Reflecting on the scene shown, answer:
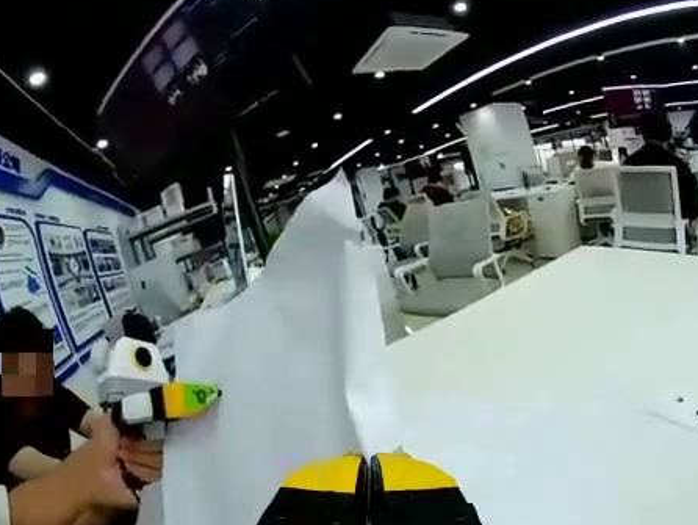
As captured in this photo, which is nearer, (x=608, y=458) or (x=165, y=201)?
(x=608, y=458)

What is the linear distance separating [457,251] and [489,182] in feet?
13.37

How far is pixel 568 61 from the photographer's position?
11.771 feet

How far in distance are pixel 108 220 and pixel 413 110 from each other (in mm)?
4967

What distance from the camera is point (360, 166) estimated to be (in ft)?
18.17

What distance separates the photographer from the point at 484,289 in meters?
1.82

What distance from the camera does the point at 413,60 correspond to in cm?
303.0

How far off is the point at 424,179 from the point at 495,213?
197.0 centimetres

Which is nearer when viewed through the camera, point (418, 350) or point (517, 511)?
point (517, 511)

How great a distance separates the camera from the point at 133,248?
4305 millimetres

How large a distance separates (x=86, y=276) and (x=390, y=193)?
4.29m

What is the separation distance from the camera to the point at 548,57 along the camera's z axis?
3.70 meters

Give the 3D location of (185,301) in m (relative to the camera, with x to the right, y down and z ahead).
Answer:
(-2.201, 0.464, 4.022)

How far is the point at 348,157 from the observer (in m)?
5.49

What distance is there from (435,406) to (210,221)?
15.647 ft

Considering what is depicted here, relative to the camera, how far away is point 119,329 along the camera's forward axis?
2.35 metres

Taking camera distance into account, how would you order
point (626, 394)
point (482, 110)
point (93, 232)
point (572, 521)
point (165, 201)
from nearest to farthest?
point (572, 521), point (626, 394), point (93, 232), point (165, 201), point (482, 110)

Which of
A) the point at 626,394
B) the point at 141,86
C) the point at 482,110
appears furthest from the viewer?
the point at 482,110

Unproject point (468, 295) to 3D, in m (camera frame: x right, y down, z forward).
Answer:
(0.690, 0.180, 1.811)

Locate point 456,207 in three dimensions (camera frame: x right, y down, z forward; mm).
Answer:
(675, -362, 2010)

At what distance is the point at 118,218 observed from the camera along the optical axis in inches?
154.11

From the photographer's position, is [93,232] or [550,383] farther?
[93,232]

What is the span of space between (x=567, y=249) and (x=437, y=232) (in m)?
1.89
